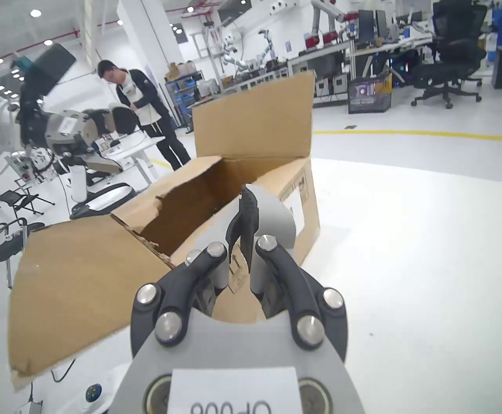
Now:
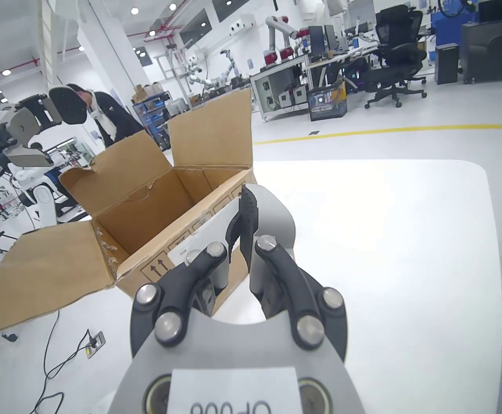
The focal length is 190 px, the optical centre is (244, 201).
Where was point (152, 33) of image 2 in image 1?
[190, 9]
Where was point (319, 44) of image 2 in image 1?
[368, 30]
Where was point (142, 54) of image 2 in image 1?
[178, 31]
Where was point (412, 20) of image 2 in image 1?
[475, 14]
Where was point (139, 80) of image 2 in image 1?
[174, 58]
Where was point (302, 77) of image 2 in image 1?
[344, 64]
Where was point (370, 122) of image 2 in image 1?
[415, 122]
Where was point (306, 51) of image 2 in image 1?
[353, 37]
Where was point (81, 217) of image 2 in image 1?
[110, 188]
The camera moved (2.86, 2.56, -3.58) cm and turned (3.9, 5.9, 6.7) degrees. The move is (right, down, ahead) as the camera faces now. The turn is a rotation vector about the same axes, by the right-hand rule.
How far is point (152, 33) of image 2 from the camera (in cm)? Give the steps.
Match in image 1: (190, 9)
Lens distortion: too large to triangulate
Estimated depth ≈ 611.9 cm
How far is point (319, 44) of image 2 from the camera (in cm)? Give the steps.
Match in image 1: (368, 30)
Lens distortion: too large to triangulate
Estimated depth ≈ 254.5 cm
